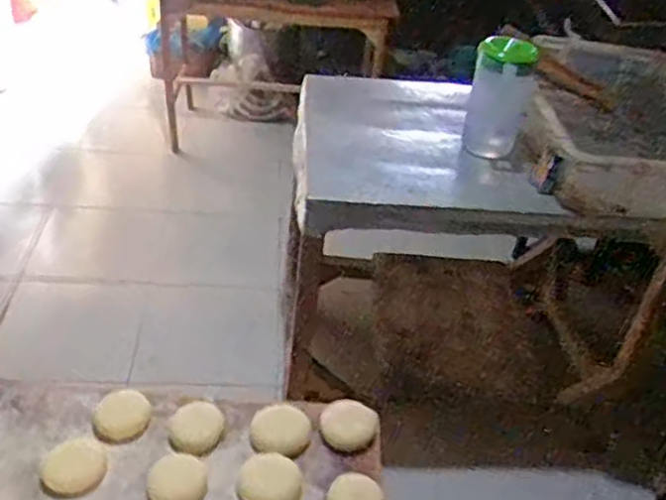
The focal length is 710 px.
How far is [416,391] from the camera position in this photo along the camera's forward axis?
72.49 inches

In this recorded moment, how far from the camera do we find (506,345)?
1821mm

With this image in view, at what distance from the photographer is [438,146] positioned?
164.8 centimetres

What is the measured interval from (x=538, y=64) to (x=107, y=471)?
53.00 inches

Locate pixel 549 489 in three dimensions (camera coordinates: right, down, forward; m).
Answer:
(0.178, 0.197, 0.583)

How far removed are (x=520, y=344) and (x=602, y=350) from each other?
27.9 cm

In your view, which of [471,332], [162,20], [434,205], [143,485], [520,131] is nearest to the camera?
[143,485]

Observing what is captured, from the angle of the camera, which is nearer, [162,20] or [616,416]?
[616,416]

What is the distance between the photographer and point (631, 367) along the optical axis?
5.732 feet

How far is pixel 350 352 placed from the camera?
1779 millimetres

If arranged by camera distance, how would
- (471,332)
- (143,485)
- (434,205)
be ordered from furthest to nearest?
(471,332)
(434,205)
(143,485)

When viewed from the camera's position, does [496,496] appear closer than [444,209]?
Yes

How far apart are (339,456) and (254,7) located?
242.5cm

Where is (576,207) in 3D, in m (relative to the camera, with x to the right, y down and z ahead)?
(0.520, -0.090, 1.513)

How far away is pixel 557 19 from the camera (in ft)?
6.230

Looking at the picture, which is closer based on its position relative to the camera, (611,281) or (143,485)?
(143,485)

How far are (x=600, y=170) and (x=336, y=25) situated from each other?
1444 mm

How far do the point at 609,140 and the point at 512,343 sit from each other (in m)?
0.567

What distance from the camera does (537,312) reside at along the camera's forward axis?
185.2 centimetres

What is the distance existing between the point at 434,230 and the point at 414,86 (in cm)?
59.5

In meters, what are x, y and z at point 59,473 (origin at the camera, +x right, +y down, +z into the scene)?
(-0.221, 0.181, 0.573)

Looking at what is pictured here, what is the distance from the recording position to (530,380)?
1.900m

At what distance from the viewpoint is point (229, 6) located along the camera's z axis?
9.170 feet
